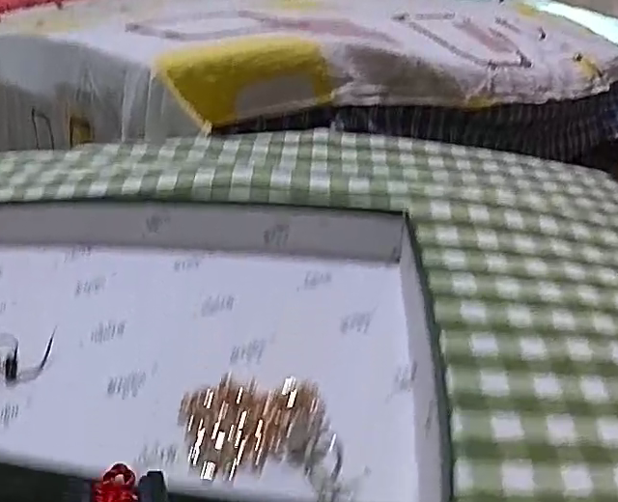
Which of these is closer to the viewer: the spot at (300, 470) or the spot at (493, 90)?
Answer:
The spot at (300, 470) is the nearer one.
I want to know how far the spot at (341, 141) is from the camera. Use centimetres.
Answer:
The spot at (341, 141) sits about 58.9cm away.
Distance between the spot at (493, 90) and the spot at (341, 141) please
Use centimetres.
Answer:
That's roughly 47.2cm.
